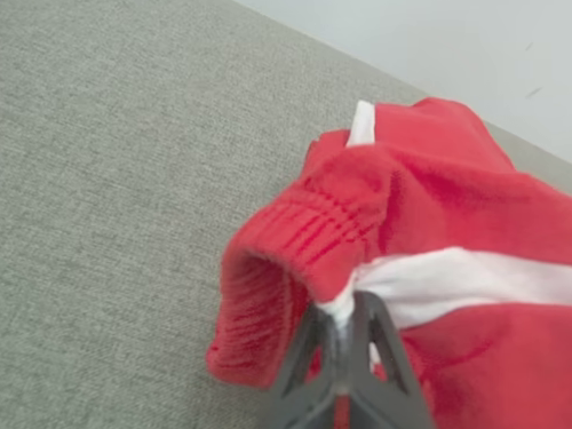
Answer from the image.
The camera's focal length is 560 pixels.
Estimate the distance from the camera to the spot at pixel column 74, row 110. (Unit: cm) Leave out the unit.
22.2
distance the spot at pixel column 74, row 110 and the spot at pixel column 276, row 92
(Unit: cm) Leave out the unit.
10.9
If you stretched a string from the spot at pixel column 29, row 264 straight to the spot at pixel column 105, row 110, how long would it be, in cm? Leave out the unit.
8.5
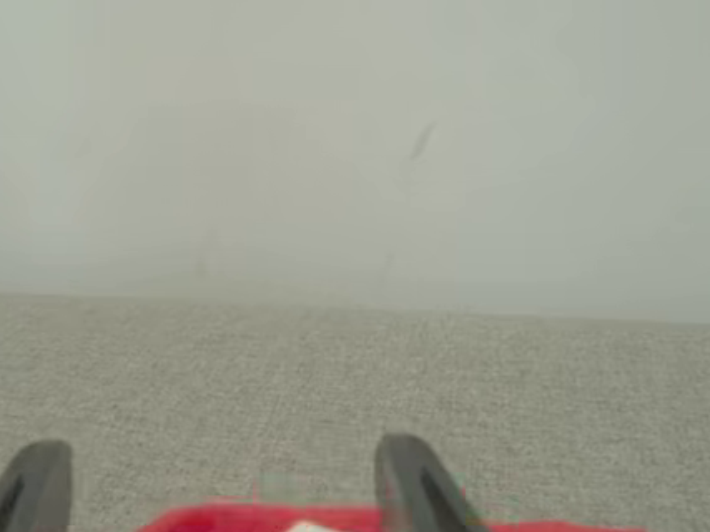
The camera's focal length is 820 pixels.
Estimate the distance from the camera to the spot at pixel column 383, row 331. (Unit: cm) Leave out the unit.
25.7
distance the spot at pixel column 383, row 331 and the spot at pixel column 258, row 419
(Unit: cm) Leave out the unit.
5.8
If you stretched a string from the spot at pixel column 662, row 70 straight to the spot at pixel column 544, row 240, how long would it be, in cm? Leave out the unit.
9.2
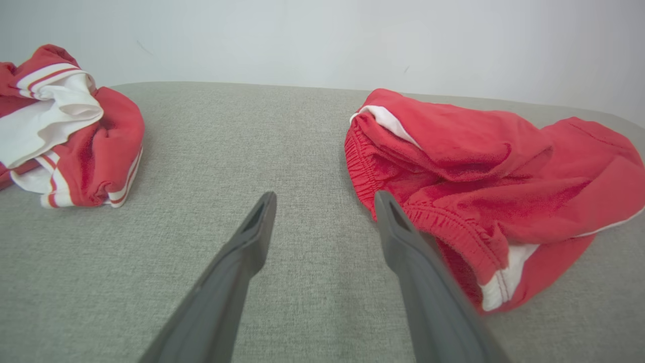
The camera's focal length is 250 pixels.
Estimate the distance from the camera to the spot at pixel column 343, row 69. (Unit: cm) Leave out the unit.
58.0
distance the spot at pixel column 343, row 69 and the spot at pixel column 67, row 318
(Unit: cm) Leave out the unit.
61.1
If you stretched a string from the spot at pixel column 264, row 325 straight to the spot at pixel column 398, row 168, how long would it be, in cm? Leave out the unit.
14.1
